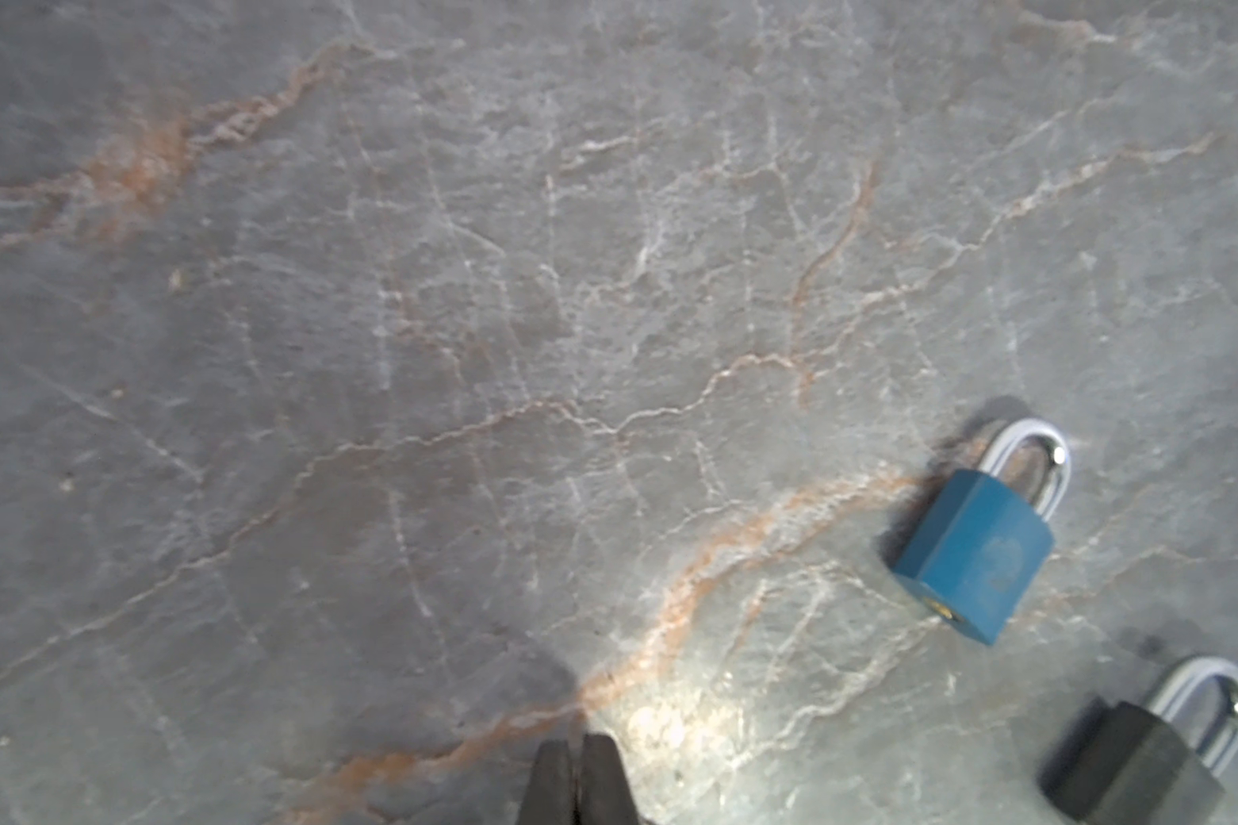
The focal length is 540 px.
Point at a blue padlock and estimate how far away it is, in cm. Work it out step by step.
Pixel: (980, 546)
Edge pixels: (943, 489), (1047, 554)
Span in the image = sqrt((1047 - 943)**2 + (554 - 489)**2) = 123 px
Physical span ~ 2.4 cm
Distance from the camera = focal length * physical span / span in the image = 540 * 2.4 / 123 = 10.5 cm
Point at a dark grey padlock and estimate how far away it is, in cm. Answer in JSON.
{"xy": [1139, 791], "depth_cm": 11.5}
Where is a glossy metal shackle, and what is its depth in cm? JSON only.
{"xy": [1028, 427], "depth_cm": 10.8}
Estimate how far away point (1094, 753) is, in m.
0.121
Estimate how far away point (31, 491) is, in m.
0.082
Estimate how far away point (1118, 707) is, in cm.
12.2
